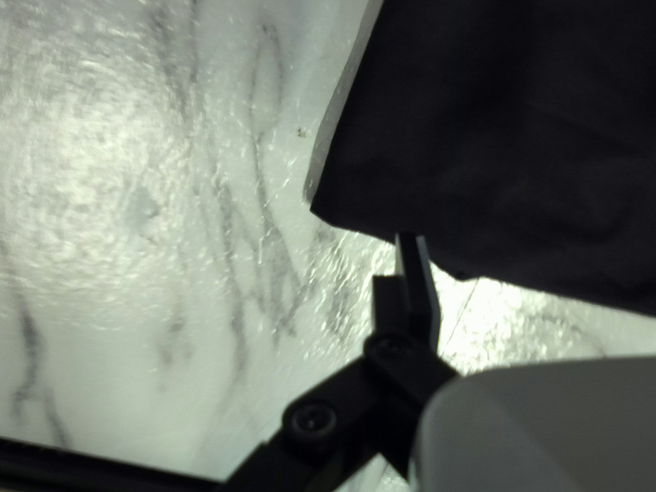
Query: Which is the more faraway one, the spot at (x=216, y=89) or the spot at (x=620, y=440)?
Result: spot at (x=216, y=89)
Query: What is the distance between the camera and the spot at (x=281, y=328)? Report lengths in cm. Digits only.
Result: 25.9
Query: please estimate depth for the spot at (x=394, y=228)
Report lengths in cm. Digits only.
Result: 21.7
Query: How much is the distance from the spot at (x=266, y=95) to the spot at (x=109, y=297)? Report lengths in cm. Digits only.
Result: 12.6
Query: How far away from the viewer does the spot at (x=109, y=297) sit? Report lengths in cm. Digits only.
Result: 24.9
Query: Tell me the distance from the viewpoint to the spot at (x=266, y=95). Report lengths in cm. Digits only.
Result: 22.0
